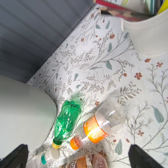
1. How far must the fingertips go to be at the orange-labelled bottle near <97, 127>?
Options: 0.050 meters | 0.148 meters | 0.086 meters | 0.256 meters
0.148 meters
